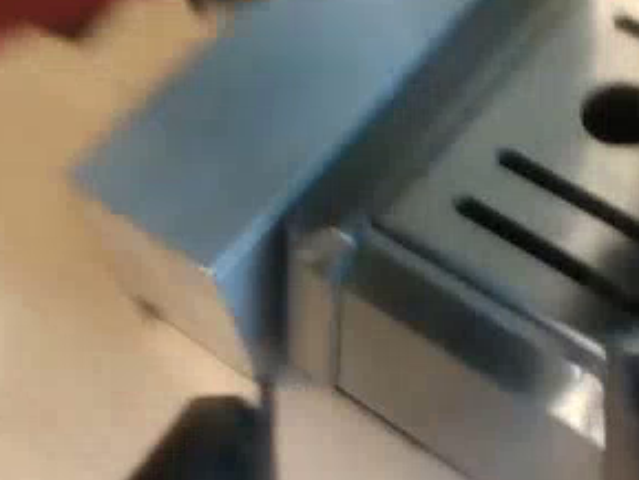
The point at (542, 432) and the point at (310, 339): which one is nearer to the camera? the point at (542, 432)
The drip tray near (615, 246) is how far from the camera? 28.1 centimeters
Estimate how far from the lens the point at (135, 206) is. 31.8 centimeters
Which is farther away in this picture, the point at (91, 195) or the point at (536, 301)? the point at (91, 195)
Estimate how far from the lens the point at (29, 450) is. 34.6 centimeters
Length of the straight line joining the drip tray near (615, 246) and the point at (370, 231)? 5.3 centimeters
Now find how far the point at (135, 206) is from the point at (536, 301). 9.8 centimeters
Estimate how far from the lens the point at (370, 231) is. 29.5 centimeters
